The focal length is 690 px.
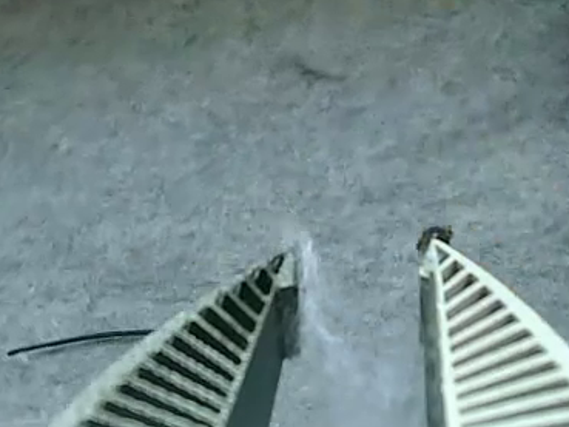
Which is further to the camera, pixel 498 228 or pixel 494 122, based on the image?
pixel 494 122

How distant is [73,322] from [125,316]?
2.3 centimetres

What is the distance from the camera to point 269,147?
0.31m

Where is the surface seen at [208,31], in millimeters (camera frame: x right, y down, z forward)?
(-39, -95, 358)

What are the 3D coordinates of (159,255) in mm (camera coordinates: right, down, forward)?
(-53, 18, 301)

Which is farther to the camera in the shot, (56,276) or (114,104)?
(114,104)

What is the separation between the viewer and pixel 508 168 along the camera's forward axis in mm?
276

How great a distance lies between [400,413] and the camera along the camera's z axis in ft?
0.80

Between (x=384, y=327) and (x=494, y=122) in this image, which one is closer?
(x=384, y=327)

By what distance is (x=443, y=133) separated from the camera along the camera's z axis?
0.29 meters

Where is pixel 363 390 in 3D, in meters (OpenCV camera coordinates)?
(0.028, 0.062, 0.250)

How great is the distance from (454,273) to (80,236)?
0.756ft

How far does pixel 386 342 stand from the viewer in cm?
25.6

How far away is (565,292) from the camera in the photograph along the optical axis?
24.8cm

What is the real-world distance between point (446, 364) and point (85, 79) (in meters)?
0.31

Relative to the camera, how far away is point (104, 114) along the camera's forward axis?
1.146 feet

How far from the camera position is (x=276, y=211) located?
29.5cm

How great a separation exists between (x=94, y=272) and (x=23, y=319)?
35 millimetres

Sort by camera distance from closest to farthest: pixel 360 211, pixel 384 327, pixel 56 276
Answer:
pixel 384 327 → pixel 360 211 → pixel 56 276

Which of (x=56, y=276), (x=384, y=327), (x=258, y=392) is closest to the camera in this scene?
(x=258, y=392)

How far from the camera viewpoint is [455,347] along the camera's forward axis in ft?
0.33

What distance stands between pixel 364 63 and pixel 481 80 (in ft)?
0.18

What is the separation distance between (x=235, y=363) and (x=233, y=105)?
0.770 ft
